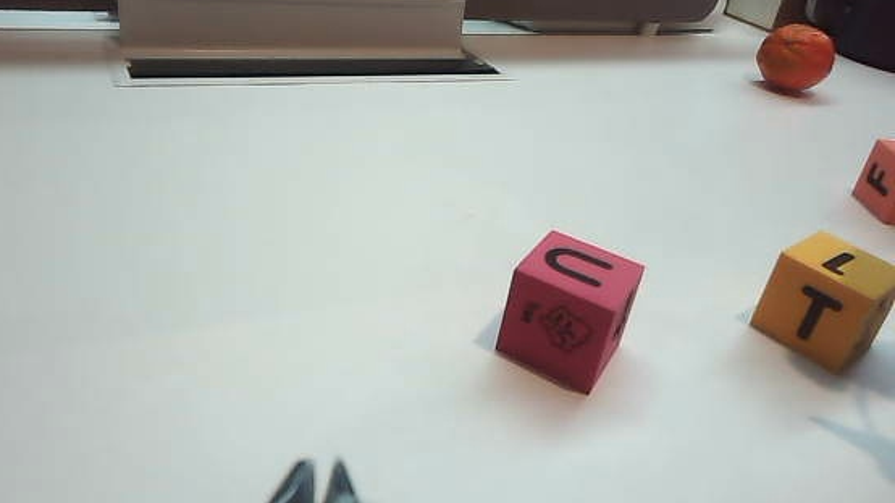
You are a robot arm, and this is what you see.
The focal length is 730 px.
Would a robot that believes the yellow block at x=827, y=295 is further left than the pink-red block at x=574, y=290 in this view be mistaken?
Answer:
yes
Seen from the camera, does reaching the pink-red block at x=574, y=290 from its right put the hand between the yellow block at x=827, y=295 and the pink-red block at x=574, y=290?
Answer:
yes
